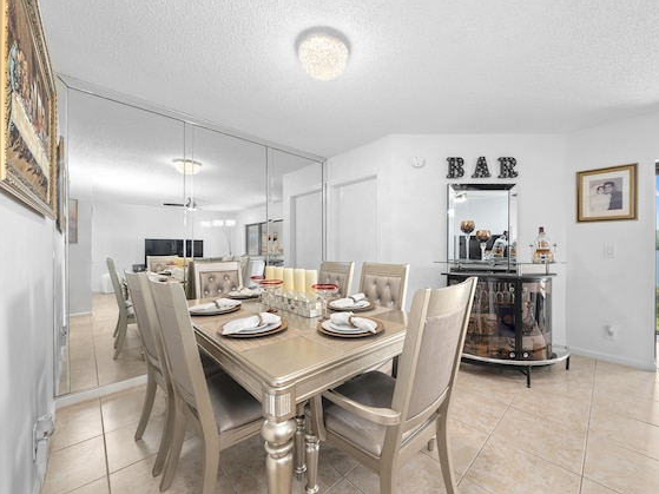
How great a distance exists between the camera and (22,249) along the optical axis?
1.13m

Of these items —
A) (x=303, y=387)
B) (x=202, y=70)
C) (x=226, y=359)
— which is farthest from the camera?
(x=202, y=70)

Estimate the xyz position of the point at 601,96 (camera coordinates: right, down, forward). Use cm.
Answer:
(227, -125, 221)

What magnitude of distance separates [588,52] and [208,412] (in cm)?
292

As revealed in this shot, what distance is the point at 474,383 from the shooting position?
2289mm

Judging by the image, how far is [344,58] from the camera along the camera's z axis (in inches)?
66.5

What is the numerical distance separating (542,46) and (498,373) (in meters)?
2.55

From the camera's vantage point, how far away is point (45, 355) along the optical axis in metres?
1.63

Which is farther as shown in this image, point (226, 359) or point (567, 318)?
point (567, 318)

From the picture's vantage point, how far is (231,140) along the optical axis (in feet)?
10.3

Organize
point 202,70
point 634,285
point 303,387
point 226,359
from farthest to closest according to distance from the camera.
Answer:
point 634,285 → point 202,70 → point 226,359 → point 303,387

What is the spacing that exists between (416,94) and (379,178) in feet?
3.51

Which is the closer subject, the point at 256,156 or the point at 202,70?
the point at 202,70

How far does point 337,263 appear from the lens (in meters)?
2.45

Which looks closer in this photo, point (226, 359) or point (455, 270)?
point (226, 359)

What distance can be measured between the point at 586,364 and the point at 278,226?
12.0 ft

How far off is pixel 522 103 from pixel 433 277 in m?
1.84

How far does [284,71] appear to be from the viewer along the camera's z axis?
2064mm

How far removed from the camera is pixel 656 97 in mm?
2180

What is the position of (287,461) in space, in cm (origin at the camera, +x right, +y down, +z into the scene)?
(-14, 72, 94)

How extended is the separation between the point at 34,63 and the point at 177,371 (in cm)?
135

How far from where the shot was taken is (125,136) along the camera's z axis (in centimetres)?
274

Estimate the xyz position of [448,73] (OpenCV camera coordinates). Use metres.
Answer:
(0.88, -1.28, 2.03)
